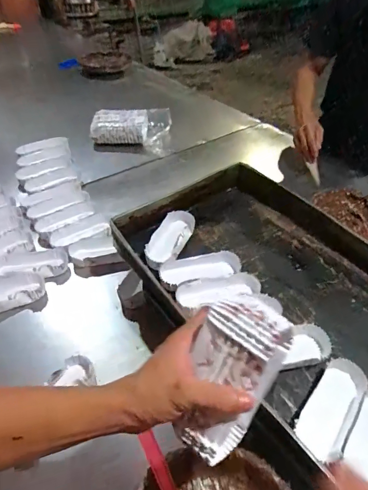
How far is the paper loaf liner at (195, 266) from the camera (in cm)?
64.8
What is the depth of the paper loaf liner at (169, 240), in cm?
68.5
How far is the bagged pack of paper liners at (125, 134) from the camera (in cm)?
114.8
